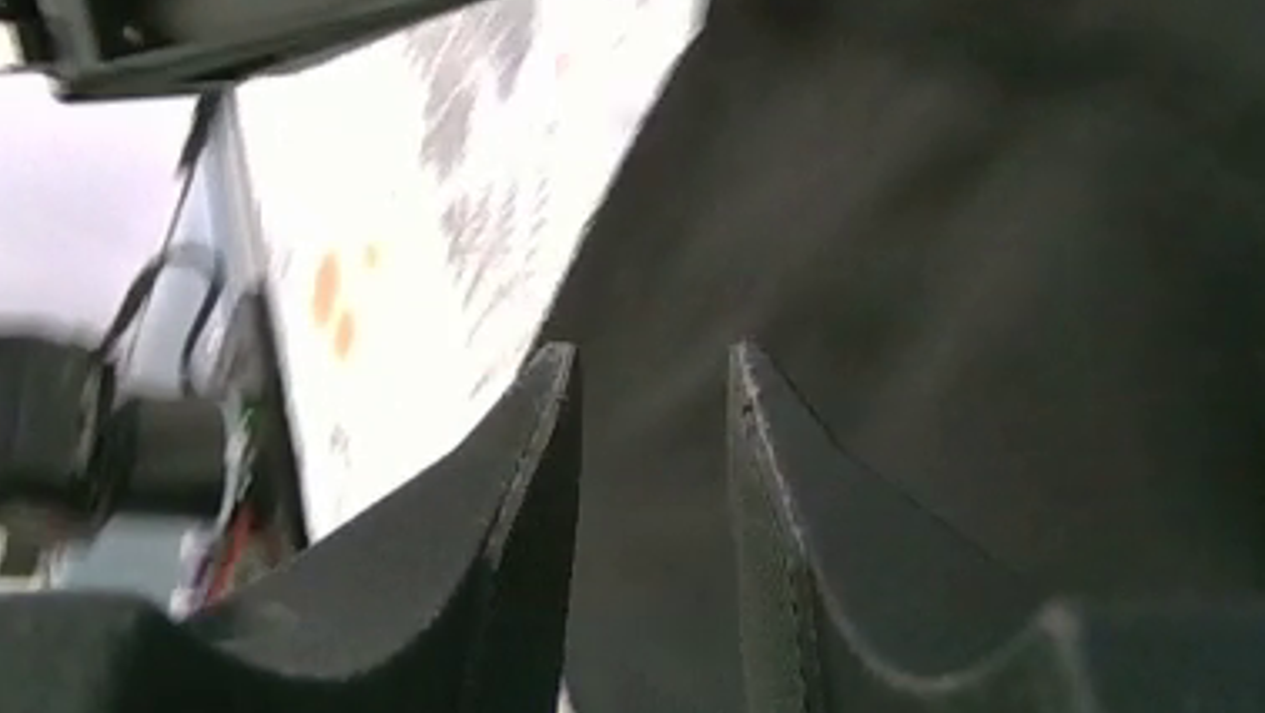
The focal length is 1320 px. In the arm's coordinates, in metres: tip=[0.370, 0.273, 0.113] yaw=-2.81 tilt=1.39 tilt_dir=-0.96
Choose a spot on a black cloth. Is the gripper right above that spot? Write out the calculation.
Black cloth: at (1193, 122)
Going straight down, the gripper lands at: (1189, 457)
Gap right in the image ≈ 0.012 m
Gap up in the image ≈ 0.051 m
Image right, in the arm's axes = (cos(yaw), sin(yaw)) = (cos(-2.81), sin(-2.81)) = (-0.946, -0.326)
Image up, in the arm's axes = (-sin(yaw), cos(yaw)) = (0.326, -0.946)
Move = gap right × image right + gap up × image up = 0.012 × (-0.946, -0.326) + 0.051 × (0.326, -0.946) = (0.005, -0.052) m
Goal = tip + move = (0.370, 0.273) + (0.005, -0.052) = (0.375, 0.221) m
Distance to move = √(0.005² + (-0.052)²) = 0.052 m
Lined up (within 0.02 m)? 0.052 ≥ 0.02, so no
